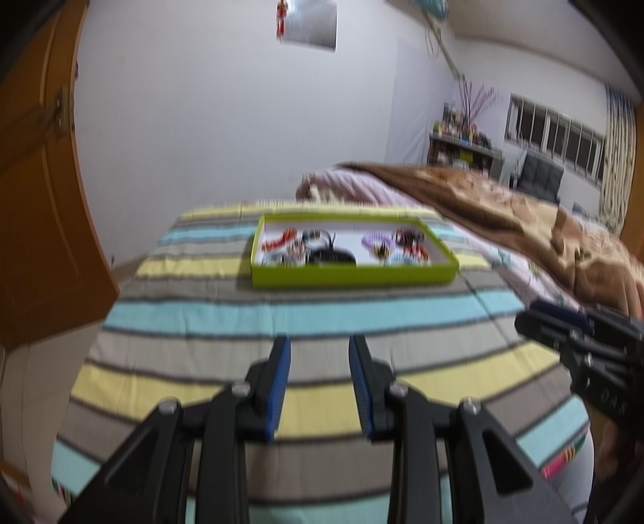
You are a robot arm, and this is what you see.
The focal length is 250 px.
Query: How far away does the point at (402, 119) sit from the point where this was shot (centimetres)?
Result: Approx. 168.4 cm
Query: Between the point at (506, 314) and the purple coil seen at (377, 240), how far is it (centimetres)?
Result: Approx. 23.7 cm
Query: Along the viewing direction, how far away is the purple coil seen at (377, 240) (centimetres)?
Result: Approx. 39.8 cm
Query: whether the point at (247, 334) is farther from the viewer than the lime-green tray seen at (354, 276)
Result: Nope
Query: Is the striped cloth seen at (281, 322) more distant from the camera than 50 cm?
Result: Nope
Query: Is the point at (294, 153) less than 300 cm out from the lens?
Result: Yep
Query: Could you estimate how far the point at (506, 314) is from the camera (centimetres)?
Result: Approx. 26.6 cm
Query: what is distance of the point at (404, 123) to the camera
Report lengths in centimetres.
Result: Approx. 171.9 cm
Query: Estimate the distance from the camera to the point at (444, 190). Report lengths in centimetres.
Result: Approx. 75.9 cm
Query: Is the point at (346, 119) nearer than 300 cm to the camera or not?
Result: Yep
